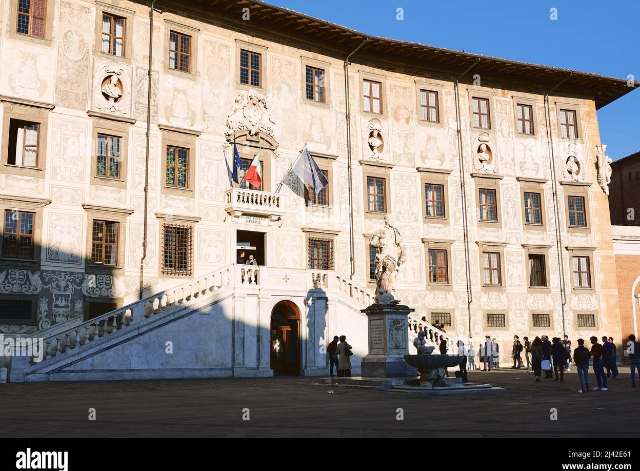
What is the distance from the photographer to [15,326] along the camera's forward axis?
2323 centimetres

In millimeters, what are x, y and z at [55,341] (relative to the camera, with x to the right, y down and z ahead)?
(-8489, 3417, 21530)

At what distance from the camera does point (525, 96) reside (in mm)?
36414

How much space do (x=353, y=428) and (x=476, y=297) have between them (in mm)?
24856

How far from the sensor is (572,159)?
3651cm

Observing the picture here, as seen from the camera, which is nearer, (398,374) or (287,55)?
(398,374)

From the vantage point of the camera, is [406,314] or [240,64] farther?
[240,64]

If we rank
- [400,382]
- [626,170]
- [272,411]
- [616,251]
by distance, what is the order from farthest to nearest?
1. [626,170]
2. [616,251]
3. [400,382]
4. [272,411]

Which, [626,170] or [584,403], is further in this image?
[626,170]

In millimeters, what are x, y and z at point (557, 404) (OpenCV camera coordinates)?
(4864, 3448, 13662)

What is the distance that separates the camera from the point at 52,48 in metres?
25.1

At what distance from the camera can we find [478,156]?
3457 cm

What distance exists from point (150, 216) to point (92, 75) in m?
5.86

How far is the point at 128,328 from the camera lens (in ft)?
74.7

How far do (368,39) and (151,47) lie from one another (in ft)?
33.5

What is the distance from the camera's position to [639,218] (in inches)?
1718

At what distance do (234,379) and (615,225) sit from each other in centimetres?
2934

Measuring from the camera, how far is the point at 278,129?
30.1 meters

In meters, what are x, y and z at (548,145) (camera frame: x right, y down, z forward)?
(12.40, -4.88, 36.30)

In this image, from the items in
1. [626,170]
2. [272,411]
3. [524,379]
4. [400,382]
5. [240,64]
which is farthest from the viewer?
[626,170]

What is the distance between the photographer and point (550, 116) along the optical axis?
120ft

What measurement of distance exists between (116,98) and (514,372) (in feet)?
65.4

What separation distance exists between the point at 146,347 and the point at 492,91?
75.1 feet
